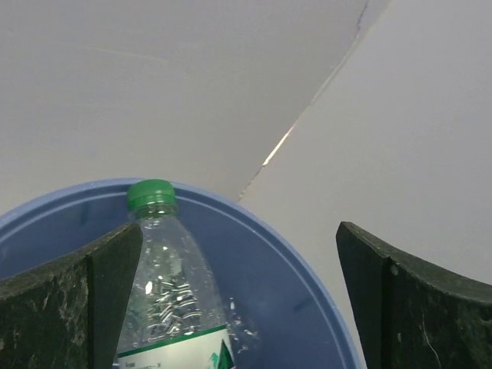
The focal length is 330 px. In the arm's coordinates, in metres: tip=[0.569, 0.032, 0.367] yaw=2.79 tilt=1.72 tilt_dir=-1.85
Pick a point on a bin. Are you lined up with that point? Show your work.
Bin: pixel (264, 274)
Spot straight below the gripper: (183, 303)
Offset right in the picture ~ 0.075 m
Offset up in the picture ~ 0.065 m
Picture right, in the arm's axes = (cos(yaw), sin(yaw)) = (cos(2.79), sin(2.79)) = (-0.939, 0.344)
Picture up, in the arm's axes = (-sin(yaw), cos(yaw)) = (-0.344, -0.939)
Move = offset right * picture right + offset up * picture up = 0.075 * (-0.939, 0.344) + 0.065 * (-0.344, -0.939) = (-0.093, -0.035) m
New position = tip + move = (0.569, 0.032) + (-0.093, -0.035) = (0.476, -0.003) m
Distance to move = sqrt((-0.093)**2 + (-0.035)**2) = 0.099 m
Lined up (within 0.02 m)? 0.099 >= 0.02, so no
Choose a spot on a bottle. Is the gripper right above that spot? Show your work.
Bottle: pixel (174, 330)
Spot straight below the gripper: (183, 303)
Offset right in the picture ~ -0.002 m
Offset up in the picture ~ -0.015 m
Picture right, in the arm's axes = (cos(yaw), sin(yaw)) = (cos(2.79), sin(2.79)) = (-0.939, 0.344)
Picture up, in the arm's axes = (-sin(yaw), cos(yaw)) = (-0.344, -0.939)
Move = offset right * picture right + offset up * picture up = -0.002 * (-0.939, 0.344) + (-0.015) * (-0.344, -0.939) = (0.007, 0.013) m
New position = tip + move = (0.569, 0.032) + (0.007, 0.013) = (0.576, 0.045) m
Distance to move = sqrt(0.007**2 + 0.013**2) = 0.015 m
Lined up (within 0.02 m)? 0.015 < 0.02, so yes
